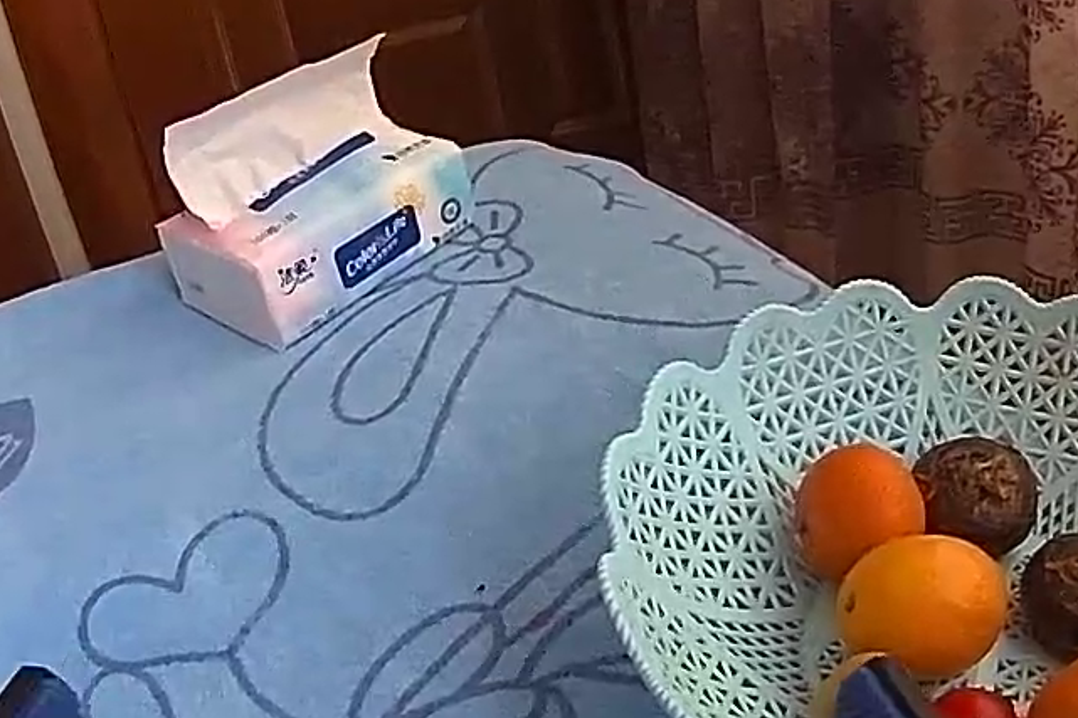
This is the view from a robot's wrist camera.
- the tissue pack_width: 14.0cm
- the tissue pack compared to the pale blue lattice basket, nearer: The pale blue lattice basket
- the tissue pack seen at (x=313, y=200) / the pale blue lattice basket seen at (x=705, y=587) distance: 26.5cm
